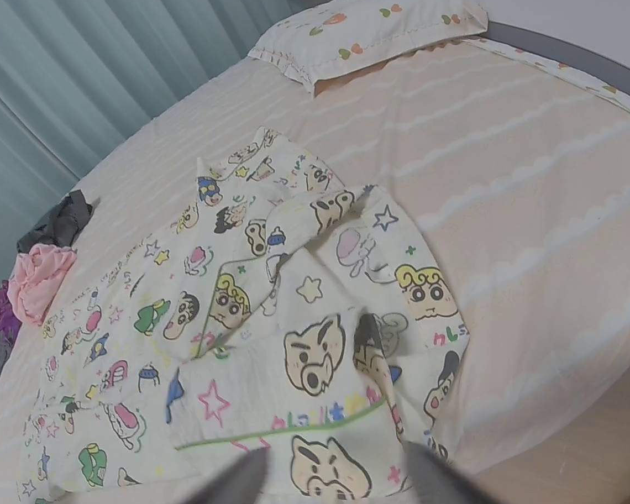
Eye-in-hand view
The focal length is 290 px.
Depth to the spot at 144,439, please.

19 cm.

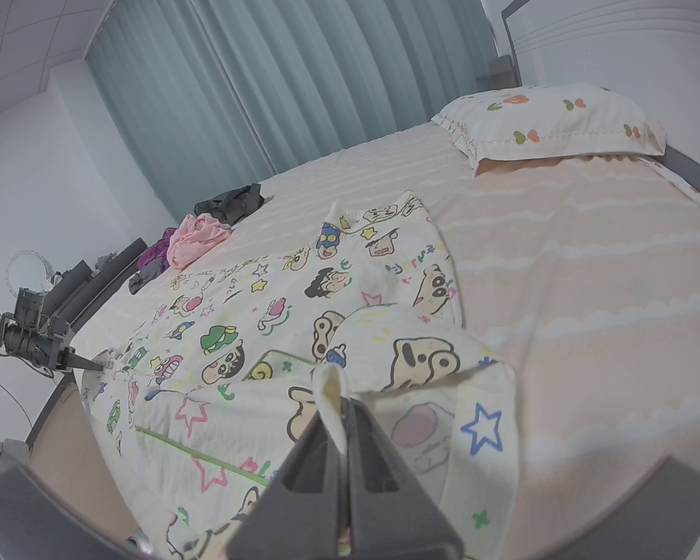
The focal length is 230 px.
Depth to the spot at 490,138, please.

31 cm.

